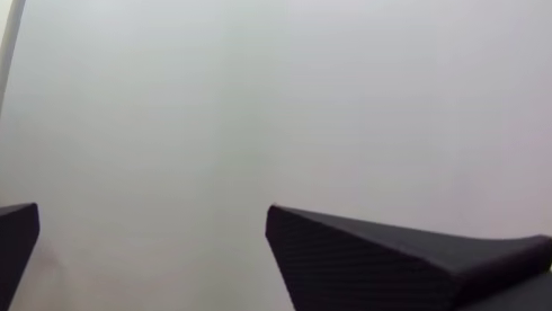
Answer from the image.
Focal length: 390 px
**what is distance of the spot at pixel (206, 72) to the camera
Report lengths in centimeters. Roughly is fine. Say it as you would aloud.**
Sixty-seven centimetres

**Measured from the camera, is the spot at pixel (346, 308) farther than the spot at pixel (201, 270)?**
No

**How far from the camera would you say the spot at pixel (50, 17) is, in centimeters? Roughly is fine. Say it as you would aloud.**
Sixty-nine centimetres

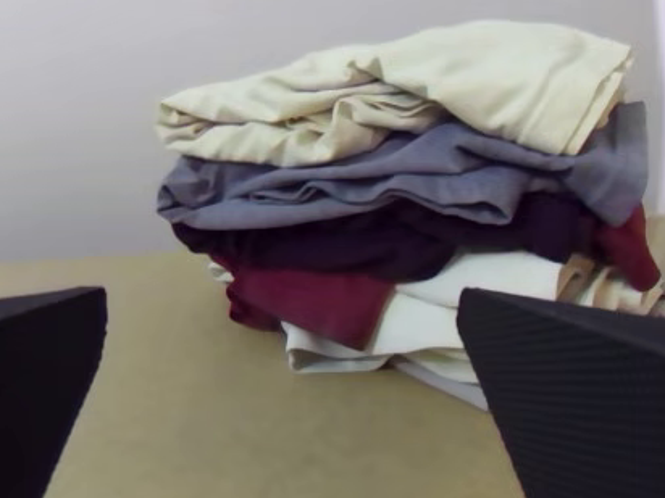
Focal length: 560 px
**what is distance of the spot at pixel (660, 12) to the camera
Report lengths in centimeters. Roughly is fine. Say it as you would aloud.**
Sixty-one centimetres

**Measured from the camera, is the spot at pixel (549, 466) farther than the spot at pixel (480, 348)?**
No

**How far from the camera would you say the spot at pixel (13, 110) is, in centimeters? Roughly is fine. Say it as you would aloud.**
Fifty-six centimetres

